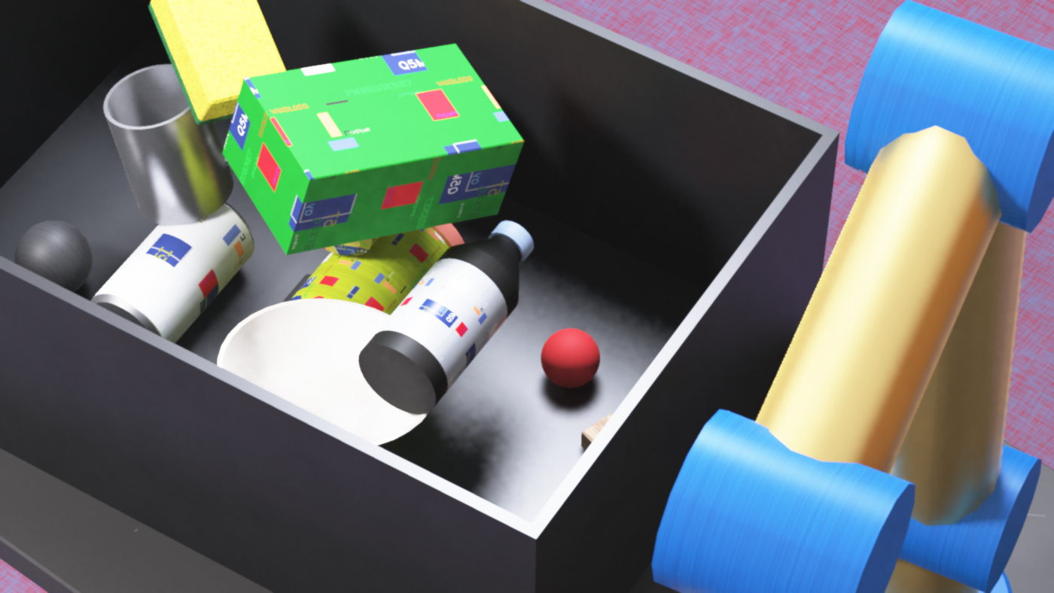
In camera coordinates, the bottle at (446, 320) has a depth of 7.3 feet.
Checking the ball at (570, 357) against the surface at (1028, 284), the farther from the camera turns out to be the surface at (1028, 284).
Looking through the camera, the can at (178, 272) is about 7.8 feet away.
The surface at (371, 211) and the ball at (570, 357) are 0.7 feet apart.
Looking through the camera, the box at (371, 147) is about 7.2 feet away.
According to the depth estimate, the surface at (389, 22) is 8.0 feet from the camera.
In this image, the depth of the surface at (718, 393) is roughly 7.4 feet.
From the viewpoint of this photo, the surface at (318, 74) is 7.3 feet away.
